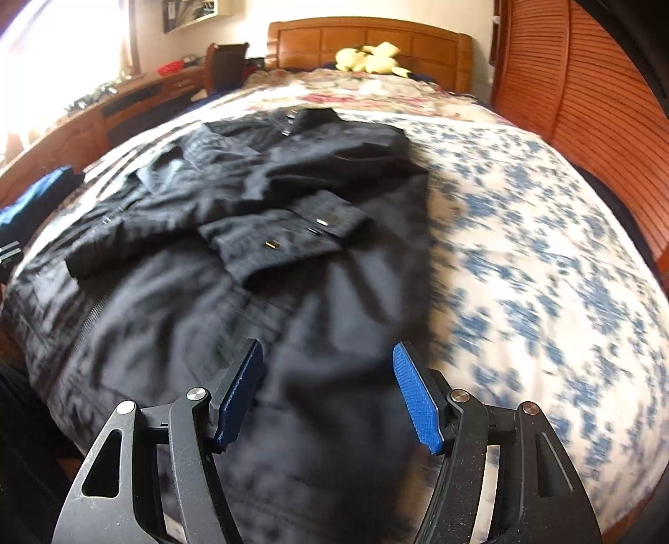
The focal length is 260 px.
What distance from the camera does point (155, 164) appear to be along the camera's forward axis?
1.194 ft

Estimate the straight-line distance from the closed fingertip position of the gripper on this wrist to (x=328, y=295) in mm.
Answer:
47

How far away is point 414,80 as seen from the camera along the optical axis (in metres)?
1.11

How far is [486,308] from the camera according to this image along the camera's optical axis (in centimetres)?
17.7

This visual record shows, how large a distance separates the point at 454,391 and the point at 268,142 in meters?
0.49

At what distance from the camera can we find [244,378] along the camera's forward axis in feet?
0.28

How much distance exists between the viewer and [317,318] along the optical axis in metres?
0.16

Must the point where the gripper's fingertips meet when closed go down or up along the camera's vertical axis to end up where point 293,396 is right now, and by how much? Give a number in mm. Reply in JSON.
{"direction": "down", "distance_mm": 24}

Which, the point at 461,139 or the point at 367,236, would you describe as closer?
the point at 367,236

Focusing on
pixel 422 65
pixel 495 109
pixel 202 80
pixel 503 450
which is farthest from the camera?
pixel 202 80

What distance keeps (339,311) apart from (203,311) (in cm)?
9.0

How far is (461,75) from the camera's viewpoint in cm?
116.2

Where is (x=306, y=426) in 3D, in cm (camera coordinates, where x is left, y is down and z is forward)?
(1.1, 7.4, 11.3)

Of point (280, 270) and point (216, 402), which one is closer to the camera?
point (216, 402)

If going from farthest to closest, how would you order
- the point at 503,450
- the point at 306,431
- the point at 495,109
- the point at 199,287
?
the point at 495,109
the point at 199,287
the point at 306,431
the point at 503,450

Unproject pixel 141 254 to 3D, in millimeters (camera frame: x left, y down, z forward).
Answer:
(176, -22, 197)

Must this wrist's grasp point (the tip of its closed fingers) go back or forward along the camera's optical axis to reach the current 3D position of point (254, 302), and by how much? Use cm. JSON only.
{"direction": "forward", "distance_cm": 3.6}

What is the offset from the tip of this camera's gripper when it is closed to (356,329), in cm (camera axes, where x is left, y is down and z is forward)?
(-1.5, -0.6, 1.8)

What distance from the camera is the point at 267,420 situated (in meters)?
0.12

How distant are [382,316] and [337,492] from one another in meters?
0.10

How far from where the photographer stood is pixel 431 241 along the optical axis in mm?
243

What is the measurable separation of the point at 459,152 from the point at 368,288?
419 millimetres

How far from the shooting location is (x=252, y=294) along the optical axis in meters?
0.17

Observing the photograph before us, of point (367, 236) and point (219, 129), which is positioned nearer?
point (367, 236)

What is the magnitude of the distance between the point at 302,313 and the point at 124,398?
0.13 meters

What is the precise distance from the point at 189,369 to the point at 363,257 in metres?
0.15

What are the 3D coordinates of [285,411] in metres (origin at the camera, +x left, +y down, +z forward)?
(0.022, 0.068, 0.117)
